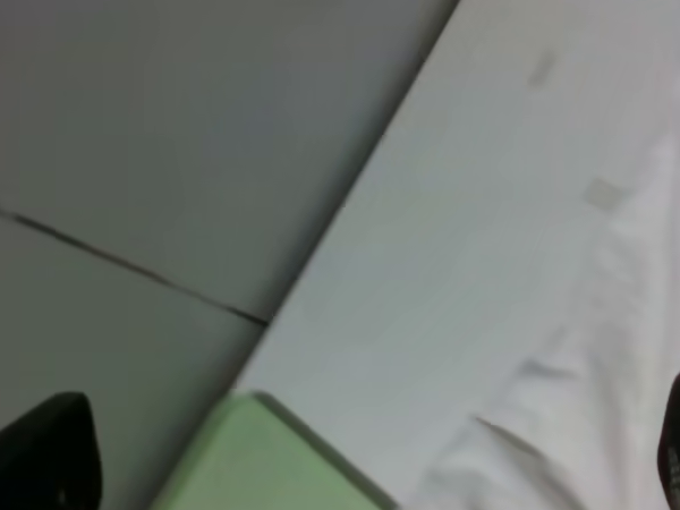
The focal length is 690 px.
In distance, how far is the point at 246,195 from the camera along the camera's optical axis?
1.524 ft

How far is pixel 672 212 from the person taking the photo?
395mm

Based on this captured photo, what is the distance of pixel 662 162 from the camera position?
1.342ft

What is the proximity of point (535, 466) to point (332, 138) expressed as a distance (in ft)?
0.852

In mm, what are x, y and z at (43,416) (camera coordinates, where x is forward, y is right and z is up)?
(109, -46, -25)

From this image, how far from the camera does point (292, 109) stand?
0.463 meters

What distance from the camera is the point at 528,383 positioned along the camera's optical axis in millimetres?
399

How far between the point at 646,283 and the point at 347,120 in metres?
0.232

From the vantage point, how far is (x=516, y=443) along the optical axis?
1.273ft

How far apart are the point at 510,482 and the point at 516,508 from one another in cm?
1.4

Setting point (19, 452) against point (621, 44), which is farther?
point (621, 44)

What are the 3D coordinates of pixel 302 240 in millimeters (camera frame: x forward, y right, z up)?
(516, -29, 11)

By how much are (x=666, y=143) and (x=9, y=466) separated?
0.409 meters

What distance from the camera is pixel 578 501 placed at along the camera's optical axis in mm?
357

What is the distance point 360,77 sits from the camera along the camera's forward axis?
0.494 m

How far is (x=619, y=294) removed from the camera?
39.0 centimetres

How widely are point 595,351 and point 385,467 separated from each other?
14.8 cm

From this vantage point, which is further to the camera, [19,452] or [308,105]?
[308,105]

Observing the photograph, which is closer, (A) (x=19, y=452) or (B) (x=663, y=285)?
(A) (x=19, y=452)

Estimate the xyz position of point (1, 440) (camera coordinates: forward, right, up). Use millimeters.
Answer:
(102, -50, -27)
